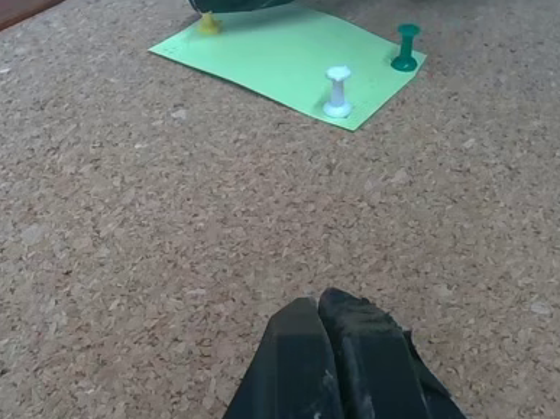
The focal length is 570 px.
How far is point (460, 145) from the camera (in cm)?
14.7
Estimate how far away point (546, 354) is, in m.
0.105
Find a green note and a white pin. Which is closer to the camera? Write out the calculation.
Green note: pixel (277, 52), depth: about 17.7 cm
White pin: pixel (337, 107), depth: about 15.6 cm
Compare the depths: 15.6 < 17.7
Closer: white pin
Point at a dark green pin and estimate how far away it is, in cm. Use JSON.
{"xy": [405, 61], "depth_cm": 17.1}
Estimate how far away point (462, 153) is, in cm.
14.5
